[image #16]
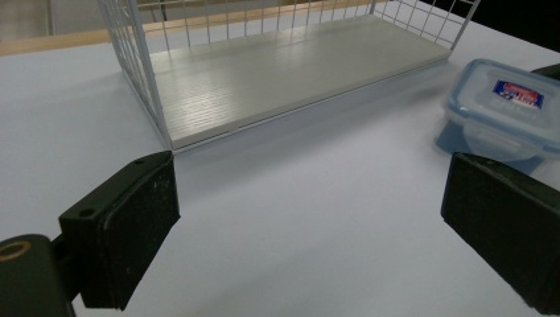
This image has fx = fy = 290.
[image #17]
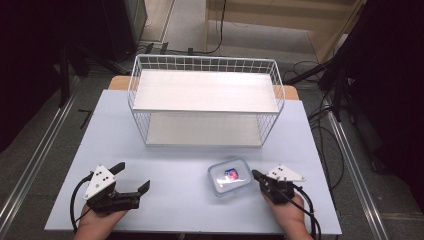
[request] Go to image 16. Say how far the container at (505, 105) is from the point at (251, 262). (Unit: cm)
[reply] 23.6 centimetres.
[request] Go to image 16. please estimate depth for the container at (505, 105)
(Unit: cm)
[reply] 23.3 centimetres.
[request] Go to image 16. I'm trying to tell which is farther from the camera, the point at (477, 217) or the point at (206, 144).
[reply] The point at (206, 144).
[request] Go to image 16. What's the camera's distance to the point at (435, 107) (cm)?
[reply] 31.8 centimetres.
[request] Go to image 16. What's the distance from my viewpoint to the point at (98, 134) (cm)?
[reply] 24.6 centimetres.
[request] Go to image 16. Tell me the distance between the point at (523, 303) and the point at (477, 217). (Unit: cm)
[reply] 15.0 centimetres.
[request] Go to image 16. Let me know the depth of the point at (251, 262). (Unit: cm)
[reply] 18.0 centimetres.
